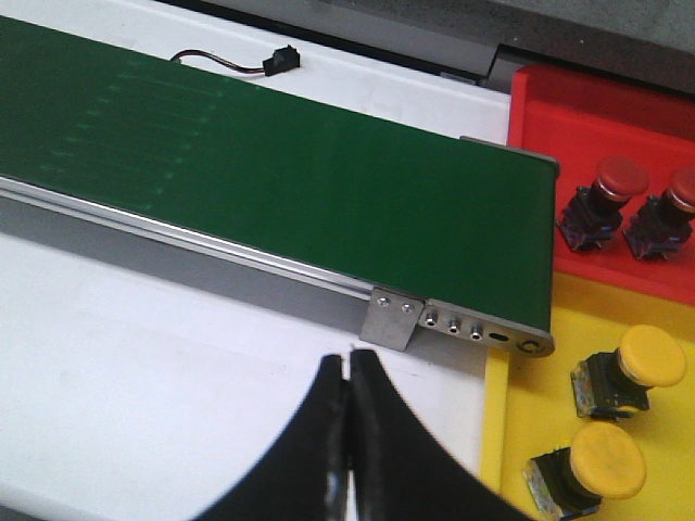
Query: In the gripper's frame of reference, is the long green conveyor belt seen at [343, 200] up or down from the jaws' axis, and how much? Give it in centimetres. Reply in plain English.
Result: The up/down offset of the long green conveyor belt seen at [343, 200] from the tool axis, in gripper coordinates, is 2.7 centimetres down.
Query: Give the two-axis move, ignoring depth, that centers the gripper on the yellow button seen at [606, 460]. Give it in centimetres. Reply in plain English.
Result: Move the gripper 13.3 centimetres right and 12.8 centimetres down.
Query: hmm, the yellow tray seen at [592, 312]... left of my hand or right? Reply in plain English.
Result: Easy: right.
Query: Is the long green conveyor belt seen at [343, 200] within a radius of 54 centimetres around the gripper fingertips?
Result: Yes
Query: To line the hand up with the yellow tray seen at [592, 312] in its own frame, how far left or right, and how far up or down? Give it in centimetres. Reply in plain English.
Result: The alignment correction needed for the yellow tray seen at [592, 312] in the gripper's frame is 18.9 centimetres right and 11.9 centimetres down.
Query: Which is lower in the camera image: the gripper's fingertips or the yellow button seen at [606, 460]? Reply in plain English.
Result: In the camera image, the yellow button seen at [606, 460] appears lower than the gripper's fingertips.
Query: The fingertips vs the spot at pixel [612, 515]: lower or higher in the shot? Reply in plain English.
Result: In the shot, the fingertips appear higher than the spot at pixel [612, 515].
